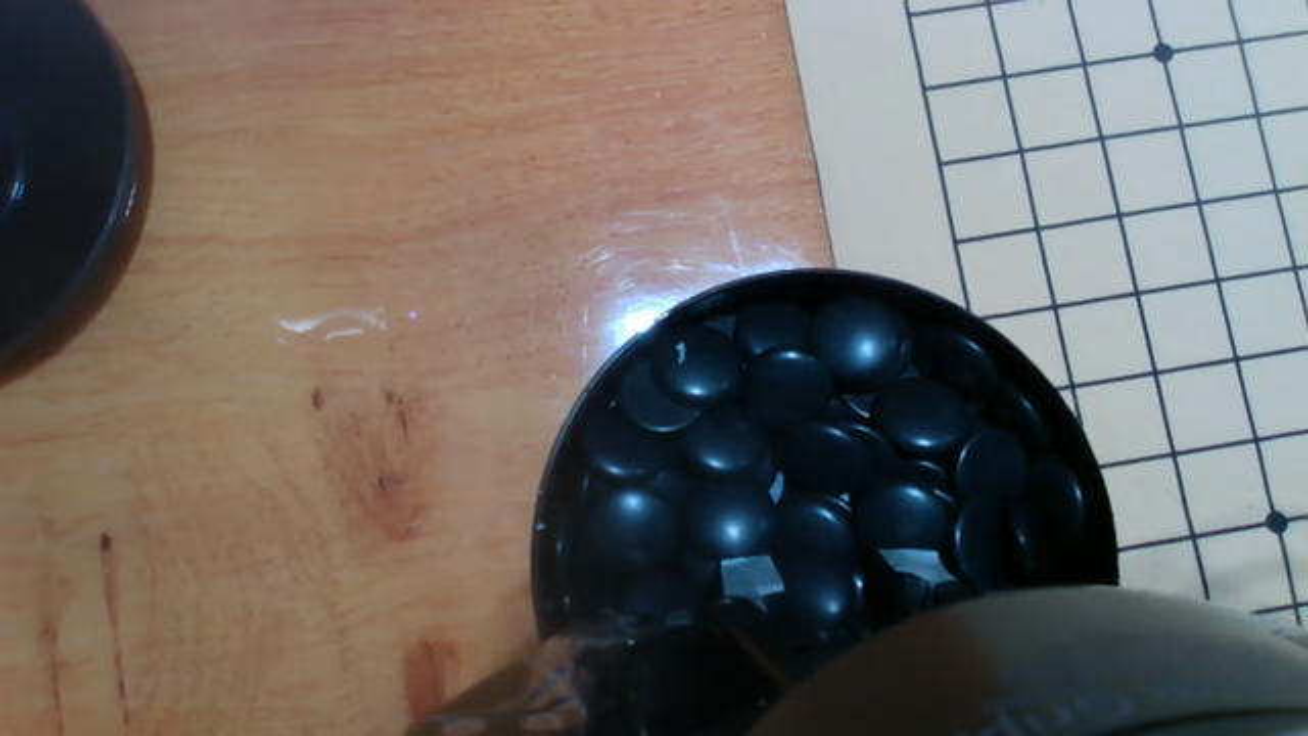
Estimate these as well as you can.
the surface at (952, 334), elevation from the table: 4.1 cm.
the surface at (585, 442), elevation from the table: 3.9 cm.
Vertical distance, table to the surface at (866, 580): 3.5 cm.
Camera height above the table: 25.3 cm.
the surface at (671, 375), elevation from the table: 3.7 cm.
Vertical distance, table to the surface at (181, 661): 0.0 cm.
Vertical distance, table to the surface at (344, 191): 0.0 cm.
